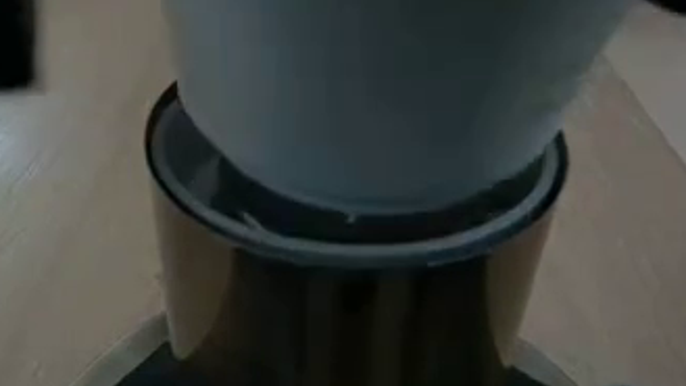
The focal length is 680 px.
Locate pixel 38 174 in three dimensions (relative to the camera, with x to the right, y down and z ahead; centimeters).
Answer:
(-9.4, -0.6, 20.1)

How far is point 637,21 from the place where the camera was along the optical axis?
31.6 cm

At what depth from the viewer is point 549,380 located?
0.461ft

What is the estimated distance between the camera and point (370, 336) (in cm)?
6.3

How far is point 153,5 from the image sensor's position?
0.328 meters

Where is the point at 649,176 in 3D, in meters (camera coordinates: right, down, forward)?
(0.089, -0.004, 0.211)

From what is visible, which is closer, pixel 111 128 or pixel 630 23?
pixel 111 128

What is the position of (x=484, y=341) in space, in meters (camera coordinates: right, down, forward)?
(0.014, 0.015, 0.070)

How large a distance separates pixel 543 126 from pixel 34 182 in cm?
17.3

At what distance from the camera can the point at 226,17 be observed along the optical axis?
53 mm

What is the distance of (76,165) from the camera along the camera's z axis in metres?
0.205

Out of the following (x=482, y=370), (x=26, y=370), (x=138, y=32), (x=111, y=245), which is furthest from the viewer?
(x=138, y=32)

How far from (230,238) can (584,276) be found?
0.131 m

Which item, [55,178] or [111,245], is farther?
[55,178]

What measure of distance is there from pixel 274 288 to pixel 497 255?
21 millimetres

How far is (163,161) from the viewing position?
6.7cm

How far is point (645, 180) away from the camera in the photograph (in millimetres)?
208

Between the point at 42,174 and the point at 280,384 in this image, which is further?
the point at 42,174

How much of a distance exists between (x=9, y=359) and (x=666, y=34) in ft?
0.933

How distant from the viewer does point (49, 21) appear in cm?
30.5

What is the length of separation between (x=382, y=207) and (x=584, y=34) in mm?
21

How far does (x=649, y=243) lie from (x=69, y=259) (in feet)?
0.493

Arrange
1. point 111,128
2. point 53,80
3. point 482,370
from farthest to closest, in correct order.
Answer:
point 53,80, point 111,128, point 482,370
